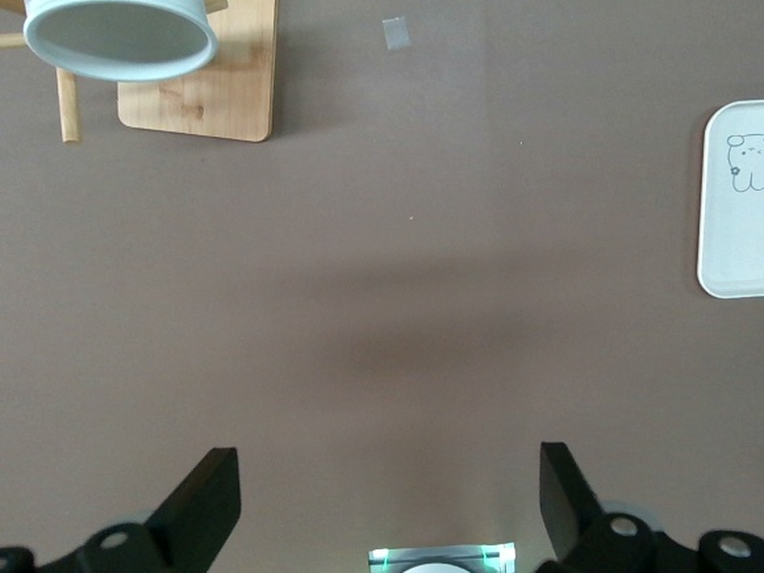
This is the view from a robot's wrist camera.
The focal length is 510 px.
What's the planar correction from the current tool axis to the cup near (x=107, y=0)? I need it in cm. left: 15.0 cm / up: 18.6 cm
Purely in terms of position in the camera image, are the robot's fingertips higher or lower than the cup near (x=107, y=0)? lower
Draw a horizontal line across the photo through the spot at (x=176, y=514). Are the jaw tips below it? no
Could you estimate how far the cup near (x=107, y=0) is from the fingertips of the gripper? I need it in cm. ~26.2 cm
